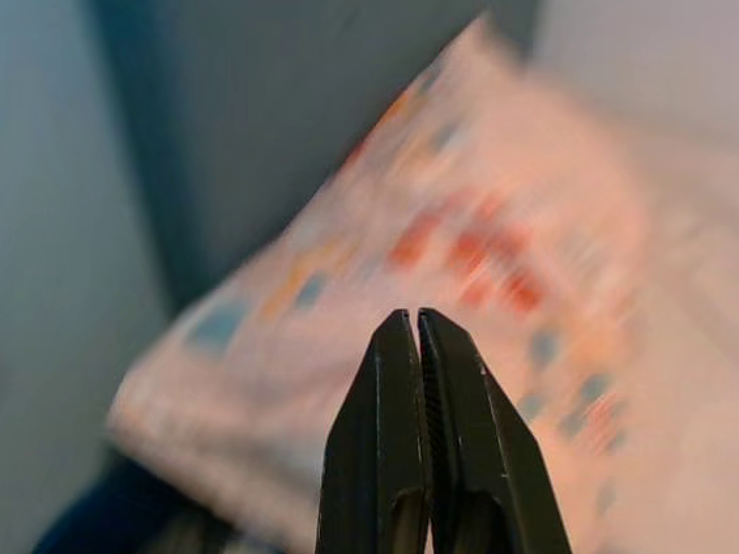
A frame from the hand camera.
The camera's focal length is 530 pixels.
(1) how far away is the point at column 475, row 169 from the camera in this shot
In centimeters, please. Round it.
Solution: 52cm
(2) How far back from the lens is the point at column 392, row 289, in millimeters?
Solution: 411mm
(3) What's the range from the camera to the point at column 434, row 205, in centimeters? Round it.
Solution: 48cm
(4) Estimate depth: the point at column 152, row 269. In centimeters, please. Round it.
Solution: 54cm
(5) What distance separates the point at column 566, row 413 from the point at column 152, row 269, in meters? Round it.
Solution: 0.41m
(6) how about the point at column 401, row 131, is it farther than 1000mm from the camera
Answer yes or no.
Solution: no
